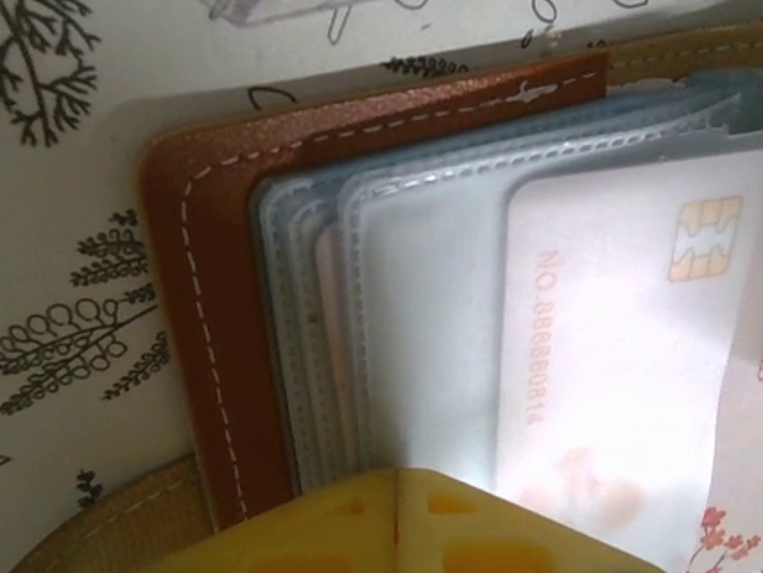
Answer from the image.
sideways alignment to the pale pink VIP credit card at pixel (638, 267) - right: 31 mm
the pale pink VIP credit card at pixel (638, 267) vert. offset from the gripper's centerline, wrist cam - up: 31 mm
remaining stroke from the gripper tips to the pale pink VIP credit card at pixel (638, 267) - 9 mm
